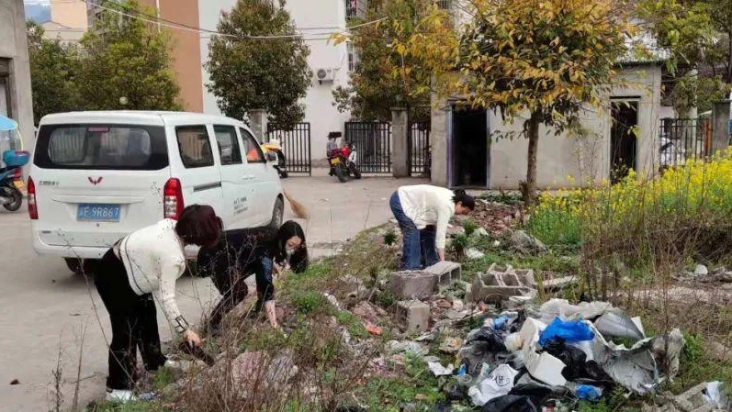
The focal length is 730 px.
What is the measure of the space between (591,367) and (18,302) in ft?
18.5

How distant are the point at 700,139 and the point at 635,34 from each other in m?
7.50

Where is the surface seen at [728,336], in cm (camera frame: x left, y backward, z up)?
(-243, -480, -87)

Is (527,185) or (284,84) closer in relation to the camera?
(527,185)

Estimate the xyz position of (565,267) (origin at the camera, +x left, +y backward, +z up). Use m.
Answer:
(-2.09, -7.58, -0.64)

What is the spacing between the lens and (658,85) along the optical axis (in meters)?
16.0

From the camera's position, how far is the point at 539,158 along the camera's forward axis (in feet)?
56.1

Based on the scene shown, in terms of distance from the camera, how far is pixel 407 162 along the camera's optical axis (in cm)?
2157

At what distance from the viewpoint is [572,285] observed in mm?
6105

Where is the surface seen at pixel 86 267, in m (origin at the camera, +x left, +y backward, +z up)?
(2.85, -7.62, -0.63)

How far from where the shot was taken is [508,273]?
6.67 metres

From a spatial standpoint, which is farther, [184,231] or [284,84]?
[284,84]

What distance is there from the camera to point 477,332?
4957 millimetres

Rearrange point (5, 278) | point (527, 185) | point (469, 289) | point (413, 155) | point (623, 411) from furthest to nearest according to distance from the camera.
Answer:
point (413, 155) → point (527, 185) → point (5, 278) → point (469, 289) → point (623, 411)

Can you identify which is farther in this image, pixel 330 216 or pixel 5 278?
pixel 330 216

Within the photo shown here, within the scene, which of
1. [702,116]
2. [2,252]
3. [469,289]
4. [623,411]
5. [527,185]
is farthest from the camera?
[702,116]

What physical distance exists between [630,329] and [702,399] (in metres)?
0.71

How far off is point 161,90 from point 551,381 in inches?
945

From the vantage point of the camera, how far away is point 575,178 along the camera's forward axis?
16.2 metres

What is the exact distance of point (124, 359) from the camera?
4547 millimetres

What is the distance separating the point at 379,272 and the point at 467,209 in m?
1.10

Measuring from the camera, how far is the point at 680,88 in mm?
20348

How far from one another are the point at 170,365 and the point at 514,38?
831 cm
